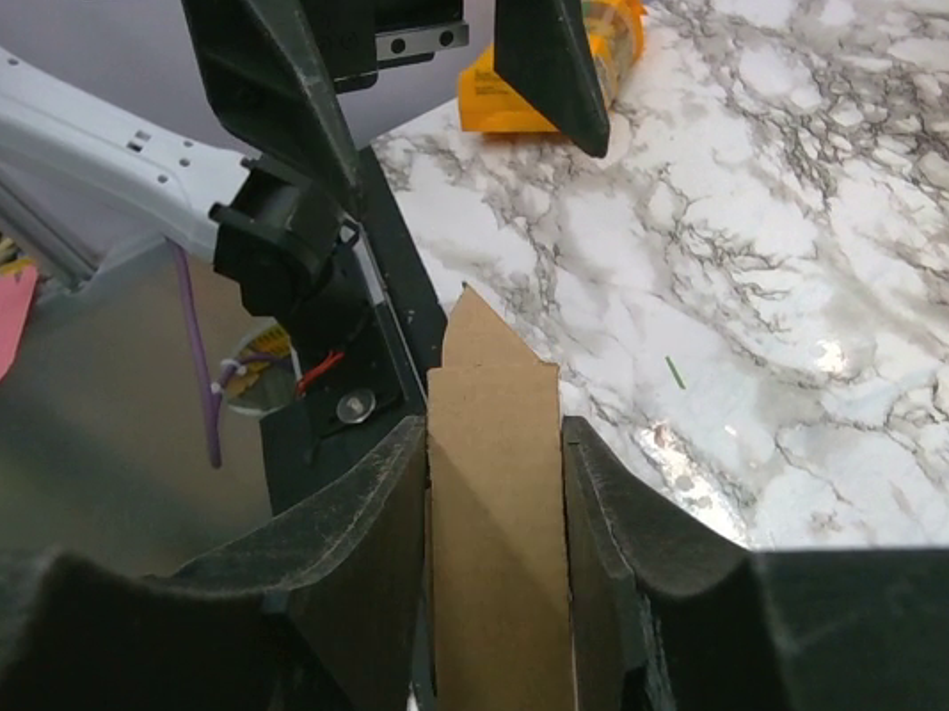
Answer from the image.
How much distance separates the camera from the cardboard at (502, 608) (centimetres)? 12.5 cm
Sideways distance, fingertips to the cardboard at (502, 608) (centimetres)? right by 0.2 cm
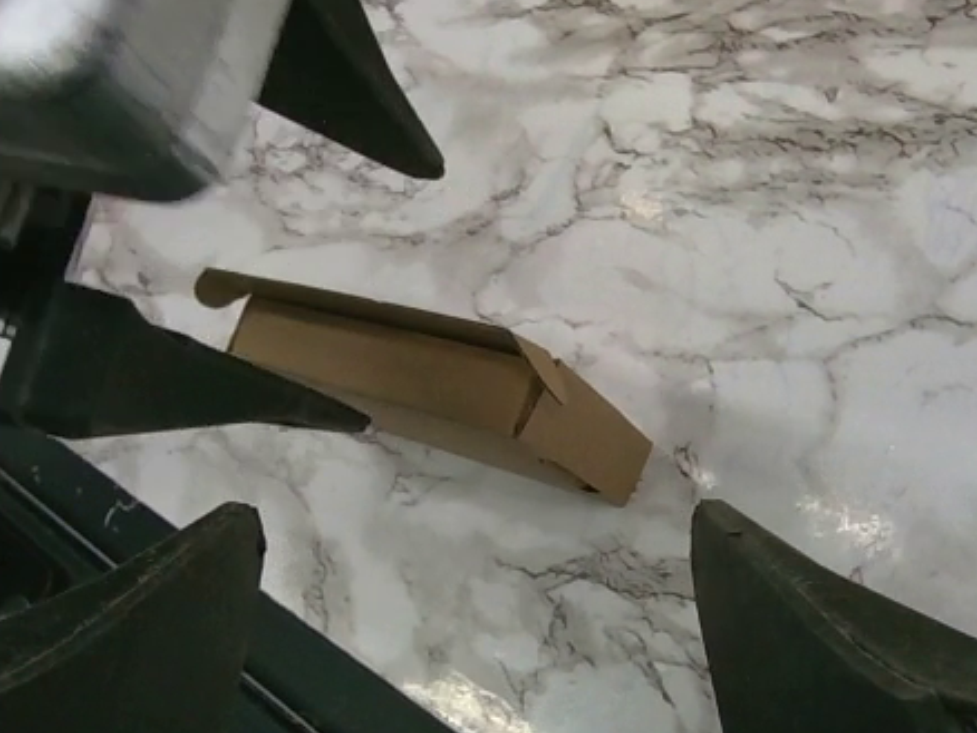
How much distance separates the camera from the cardboard at (453, 384) (centimetres)? 26.0 cm
Sideways distance, fingertips to the cardboard at (453, 384) (centimetres)? left by 0.9 cm
